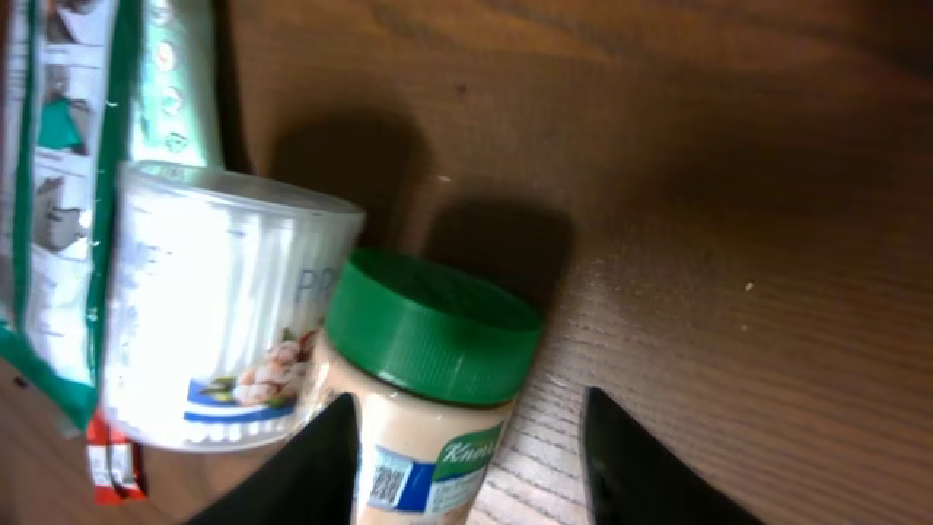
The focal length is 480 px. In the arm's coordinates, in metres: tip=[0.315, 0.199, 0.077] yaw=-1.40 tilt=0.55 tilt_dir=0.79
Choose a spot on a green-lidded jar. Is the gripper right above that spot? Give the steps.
Green-lidded jar: at (426, 347)
Spot straight below the gripper: (510, 387)
Offset right in the image ≈ -0.018 m
Offset up in the image ≈ 0.012 m
Image right, in the arm's axes = (cos(yaw), sin(yaw)) = (cos(-1.40), sin(-1.40)) = (0.170, -0.985)
Image up, in the arm's axes = (-sin(yaw), cos(yaw)) = (0.985, 0.170)
Move = offset right × image right + offset up × image up = -0.018 × (0.170, -0.985) + 0.012 × (0.985, 0.170) = (0.009, 0.020) m
Goal = tip + move = (0.315, 0.199) + (0.009, 0.020) = (0.324, 0.219) m
Length of the move = √(0.009² + 0.020²) = 0.022 m
Lined up (within 0.02 m)? 0.022 ≥ 0.02, so no
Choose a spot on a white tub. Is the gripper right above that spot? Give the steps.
White tub: at (235, 241)
Spot straight below the gripper: (510, 387)
Offset right in the image ≈ -0.076 m
Offset up in the image ≈ 0.041 m
Image right, in the arm's axes = (cos(yaw), sin(yaw)) = (cos(-1.40), sin(-1.40)) = (0.170, -0.985)
Image up, in the arm's axes = (-sin(yaw), cos(yaw)) = (0.985, 0.170)
Move = offset right × image right + offset up × image up = -0.076 × (0.170, -0.985) + 0.041 × (0.985, 0.170) = (0.027, 0.082) m
Goal = tip + move = (0.315, 0.199) + (0.027, 0.082) = (0.342, 0.281) m
Length of the move = √(0.027² + 0.082²) = 0.086 m
Lined up (within 0.02 m)? 0.086 ≥ 0.02, so no
